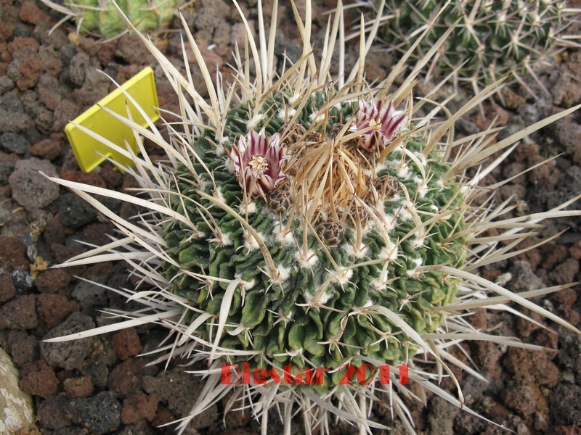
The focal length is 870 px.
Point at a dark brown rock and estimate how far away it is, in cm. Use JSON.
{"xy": [129, 377], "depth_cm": 39.2}
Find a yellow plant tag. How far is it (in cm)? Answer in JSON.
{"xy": [112, 125], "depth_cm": 41.4}
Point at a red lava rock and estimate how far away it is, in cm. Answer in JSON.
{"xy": [531, 367], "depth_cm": 41.7}
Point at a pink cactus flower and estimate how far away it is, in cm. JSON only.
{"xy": [258, 162], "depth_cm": 33.6}
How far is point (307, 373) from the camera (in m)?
0.34
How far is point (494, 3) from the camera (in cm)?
46.3
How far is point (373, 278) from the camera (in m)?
0.33
